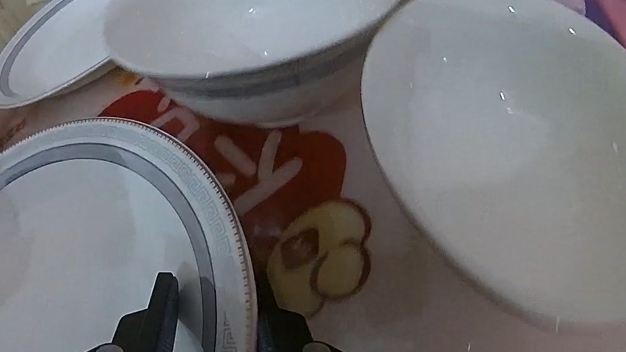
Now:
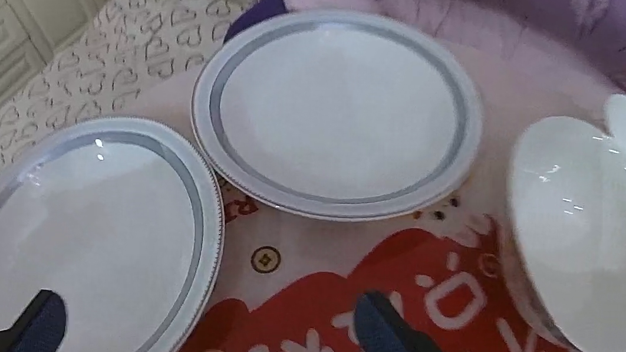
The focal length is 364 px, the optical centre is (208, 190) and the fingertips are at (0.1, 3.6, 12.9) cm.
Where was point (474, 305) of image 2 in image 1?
[186, 130]
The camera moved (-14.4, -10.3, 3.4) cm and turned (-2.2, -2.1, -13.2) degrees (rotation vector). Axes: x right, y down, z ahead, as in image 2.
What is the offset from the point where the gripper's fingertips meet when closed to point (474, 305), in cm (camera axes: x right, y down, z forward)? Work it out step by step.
Same point in image 1: (186, 130)
Lens distortion: too large to triangulate
Depth ≈ 15.3 cm
Right of the camera ≈ 14.7 cm
Down from the camera ≈ 6.3 cm
Offset = (right, down, depth) − fingertips = (14.7, 6.3, 15.3) − (0.1, 3.6, 12.9) = (14.6, 2.7, 2.4) cm
If I closed now, would that point be between the fingertips? no
